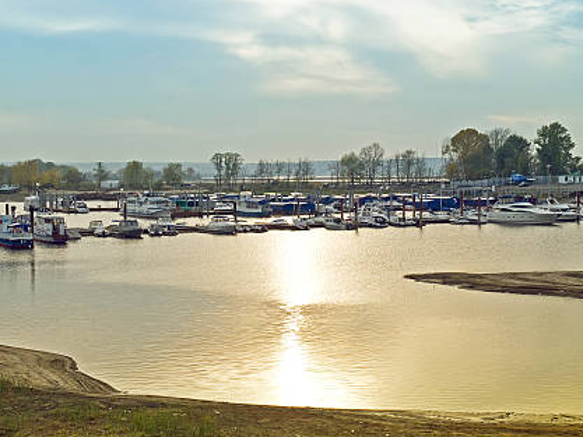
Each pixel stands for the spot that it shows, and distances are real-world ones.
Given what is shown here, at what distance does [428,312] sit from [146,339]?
13.7 metres

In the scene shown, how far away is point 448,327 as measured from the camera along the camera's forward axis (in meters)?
32.2

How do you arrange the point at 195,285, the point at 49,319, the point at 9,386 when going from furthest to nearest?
the point at 195,285
the point at 49,319
the point at 9,386

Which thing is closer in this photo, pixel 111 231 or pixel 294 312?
pixel 294 312

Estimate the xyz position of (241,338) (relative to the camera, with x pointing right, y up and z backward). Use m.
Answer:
(-1.98, -4.72, -29.72)

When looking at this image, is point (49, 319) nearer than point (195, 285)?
Yes

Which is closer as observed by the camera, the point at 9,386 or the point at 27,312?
the point at 9,386

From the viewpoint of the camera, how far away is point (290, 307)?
37.4 m

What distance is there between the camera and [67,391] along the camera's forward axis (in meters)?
19.7

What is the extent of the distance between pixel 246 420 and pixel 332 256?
45.7m

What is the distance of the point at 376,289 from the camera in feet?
142

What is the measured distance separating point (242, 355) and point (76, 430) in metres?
12.0

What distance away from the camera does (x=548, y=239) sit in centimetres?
7646

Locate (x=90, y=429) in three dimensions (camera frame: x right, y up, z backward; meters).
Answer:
(-4.12, -4.32, -15.38)

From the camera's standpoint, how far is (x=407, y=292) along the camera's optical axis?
4189 centimetres

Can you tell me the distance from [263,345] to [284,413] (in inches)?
427

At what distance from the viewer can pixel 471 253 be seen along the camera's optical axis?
63.2 meters

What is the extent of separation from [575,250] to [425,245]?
12870 millimetres

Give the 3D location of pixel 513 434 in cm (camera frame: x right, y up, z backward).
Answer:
(466, -455, -1613)

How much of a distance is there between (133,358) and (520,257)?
134 feet

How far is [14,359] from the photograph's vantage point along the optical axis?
24224mm

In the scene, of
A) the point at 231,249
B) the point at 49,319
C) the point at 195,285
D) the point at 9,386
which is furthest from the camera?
the point at 231,249

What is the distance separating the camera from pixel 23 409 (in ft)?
56.2
